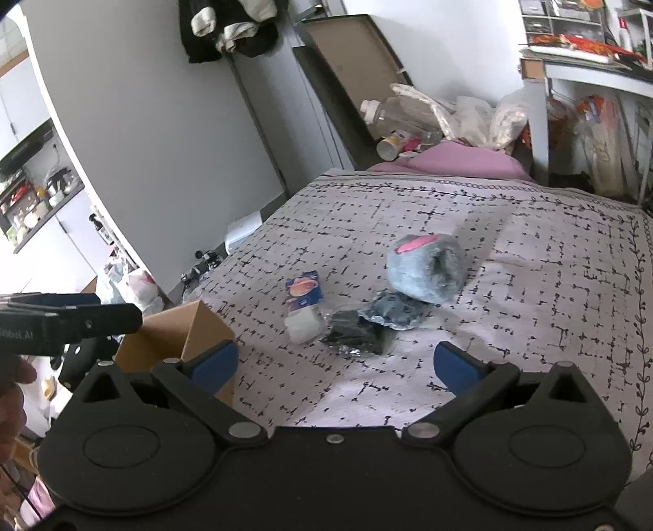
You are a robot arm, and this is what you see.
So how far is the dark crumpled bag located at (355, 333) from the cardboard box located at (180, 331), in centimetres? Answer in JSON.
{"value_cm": 25.2}

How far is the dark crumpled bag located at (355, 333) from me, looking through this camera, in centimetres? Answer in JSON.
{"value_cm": 32.7}

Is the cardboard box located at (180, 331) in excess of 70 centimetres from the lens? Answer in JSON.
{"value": false}

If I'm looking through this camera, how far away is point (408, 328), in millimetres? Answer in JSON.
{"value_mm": 326}

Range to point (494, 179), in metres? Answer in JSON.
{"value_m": 0.480}

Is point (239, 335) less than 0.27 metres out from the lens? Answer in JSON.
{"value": false}

